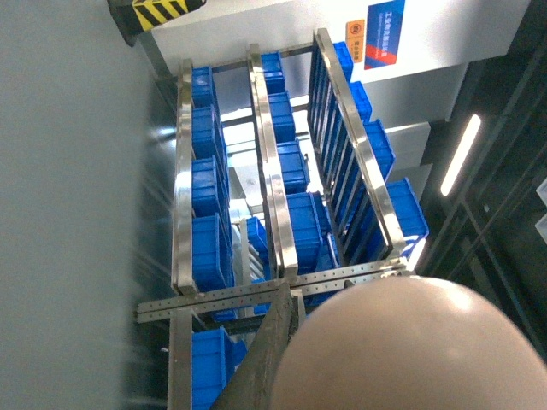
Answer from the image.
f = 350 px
### Out of the surface at (310, 395) and the surface at (197, 284), which is closer in? Reply in plain English.
Weighing the surface at (310, 395) against the surface at (197, 284) for camera distance, the nearer is the surface at (310, 395).

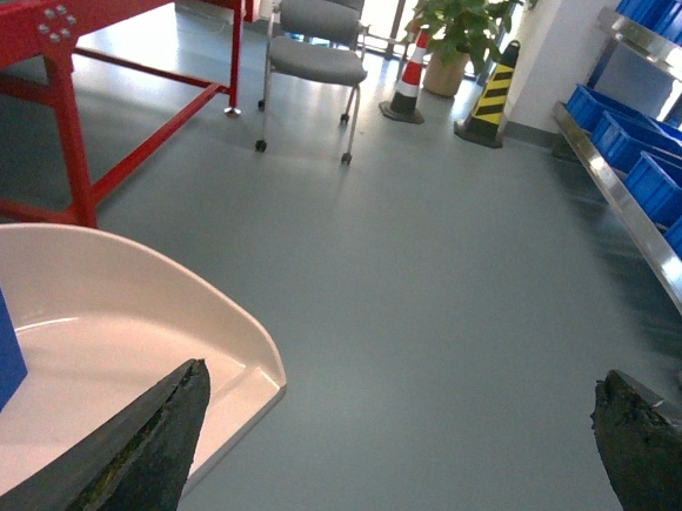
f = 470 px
### Out of the surface at (33, 451) and the surface at (162, 415), which is closer in? Reply in plain English.
Weighing the surface at (33, 451) against the surface at (162, 415) for camera distance, the nearer is the surface at (162, 415).

